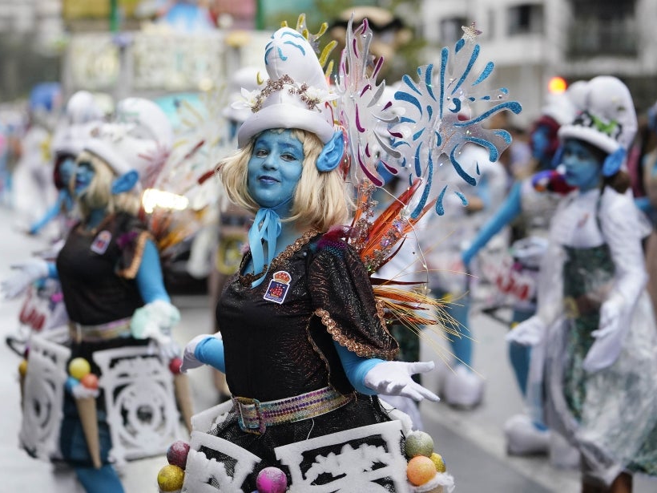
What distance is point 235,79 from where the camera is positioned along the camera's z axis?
53.3 feet

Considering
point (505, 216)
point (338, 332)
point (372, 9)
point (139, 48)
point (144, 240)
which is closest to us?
point (338, 332)

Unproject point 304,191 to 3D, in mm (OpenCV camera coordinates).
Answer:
(-74, -165, 7314)

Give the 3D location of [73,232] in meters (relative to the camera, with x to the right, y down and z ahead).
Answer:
(-1.18, -0.07, 11.20)

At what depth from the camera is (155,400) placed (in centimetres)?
1126

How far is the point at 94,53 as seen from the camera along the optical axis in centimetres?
2720

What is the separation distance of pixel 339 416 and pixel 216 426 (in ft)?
1.79

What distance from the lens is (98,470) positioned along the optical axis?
36.1 feet

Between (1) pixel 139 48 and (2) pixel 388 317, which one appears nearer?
(2) pixel 388 317

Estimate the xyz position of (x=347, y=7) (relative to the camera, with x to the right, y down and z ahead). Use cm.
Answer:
(37, -466, 4721)

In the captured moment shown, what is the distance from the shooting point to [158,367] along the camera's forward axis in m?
11.3

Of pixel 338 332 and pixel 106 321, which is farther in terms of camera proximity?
pixel 106 321

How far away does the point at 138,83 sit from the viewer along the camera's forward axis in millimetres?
26427

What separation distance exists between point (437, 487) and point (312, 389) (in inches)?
18.7

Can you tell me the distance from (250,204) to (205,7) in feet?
70.8

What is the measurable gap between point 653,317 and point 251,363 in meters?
5.12

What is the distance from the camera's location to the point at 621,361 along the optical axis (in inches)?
463

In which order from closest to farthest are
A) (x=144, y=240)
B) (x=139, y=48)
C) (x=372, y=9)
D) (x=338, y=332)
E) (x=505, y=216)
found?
(x=338, y=332) → (x=144, y=240) → (x=505, y=216) → (x=372, y=9) → (x=139, y=48)

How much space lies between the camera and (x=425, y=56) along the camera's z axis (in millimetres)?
56930

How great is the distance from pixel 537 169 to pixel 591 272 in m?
4.32

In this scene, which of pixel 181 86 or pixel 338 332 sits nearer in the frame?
pixel 338 332

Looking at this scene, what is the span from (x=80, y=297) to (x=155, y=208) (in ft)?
2.26

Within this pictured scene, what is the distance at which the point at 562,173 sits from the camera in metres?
13.5
